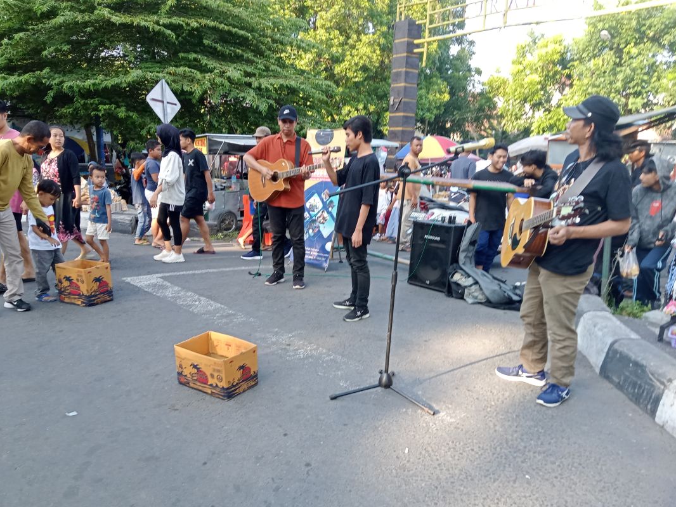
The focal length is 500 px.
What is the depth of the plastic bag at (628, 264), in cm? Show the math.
Opposite edges: (626, 250), (630, 279)
Physical size ≈ 31.0 cm
Apparent size = √((630 - 626)² + (279 - 250)²) = 29 px
Depth = focal length × physical size / apparent size = 500 × 31.0 / 29 = 534.5 cm
